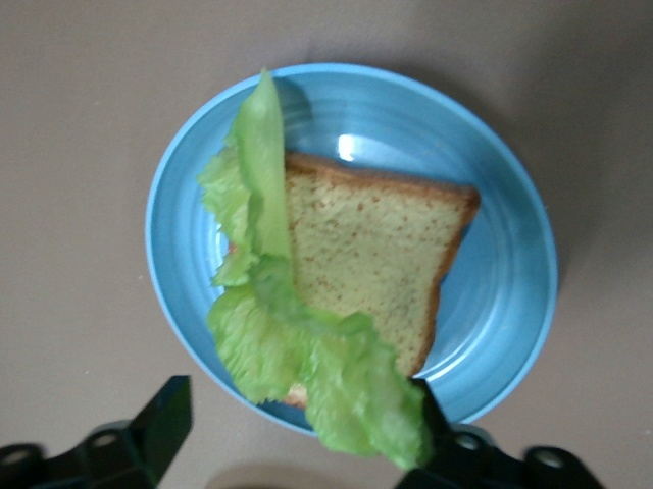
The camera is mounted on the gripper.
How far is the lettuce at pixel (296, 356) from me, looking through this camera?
About 164 mm.
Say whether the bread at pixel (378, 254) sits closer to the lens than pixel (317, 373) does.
No.
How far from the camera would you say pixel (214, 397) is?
About 284 mm.
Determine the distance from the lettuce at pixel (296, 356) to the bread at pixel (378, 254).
About 57 mm.
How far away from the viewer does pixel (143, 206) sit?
About 238 mm.
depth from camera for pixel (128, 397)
About 313 mm.
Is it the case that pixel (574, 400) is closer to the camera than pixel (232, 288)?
No.
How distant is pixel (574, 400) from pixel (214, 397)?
About 228 mm.
